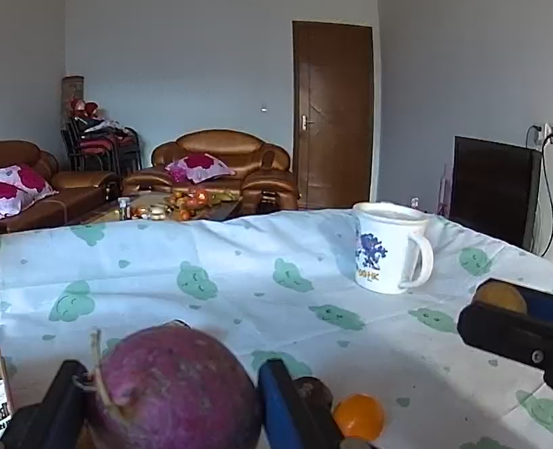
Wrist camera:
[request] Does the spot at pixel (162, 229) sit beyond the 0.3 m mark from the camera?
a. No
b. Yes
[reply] b
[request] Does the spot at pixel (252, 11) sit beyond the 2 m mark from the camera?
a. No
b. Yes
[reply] b
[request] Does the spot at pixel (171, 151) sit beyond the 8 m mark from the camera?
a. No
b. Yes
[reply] a
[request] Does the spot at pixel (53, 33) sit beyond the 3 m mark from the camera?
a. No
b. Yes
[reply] b
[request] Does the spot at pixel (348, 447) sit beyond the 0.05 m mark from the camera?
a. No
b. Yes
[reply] b
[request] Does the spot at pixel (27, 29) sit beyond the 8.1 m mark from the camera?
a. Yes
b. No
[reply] b
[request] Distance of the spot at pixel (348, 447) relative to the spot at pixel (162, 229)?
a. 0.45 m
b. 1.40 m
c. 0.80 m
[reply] a
